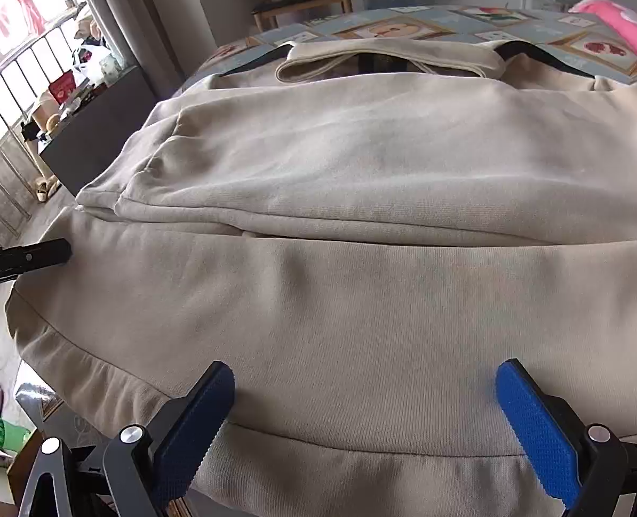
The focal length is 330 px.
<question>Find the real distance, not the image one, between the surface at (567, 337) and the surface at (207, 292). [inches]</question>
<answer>6.3</answer>
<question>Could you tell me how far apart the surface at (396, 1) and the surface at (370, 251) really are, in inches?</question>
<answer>69.0</answer>
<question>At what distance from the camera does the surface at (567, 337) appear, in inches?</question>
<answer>3.7</answer>
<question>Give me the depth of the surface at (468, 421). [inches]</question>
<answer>3.7</answer>
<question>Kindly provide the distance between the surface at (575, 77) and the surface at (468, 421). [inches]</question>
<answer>12.0</answer>
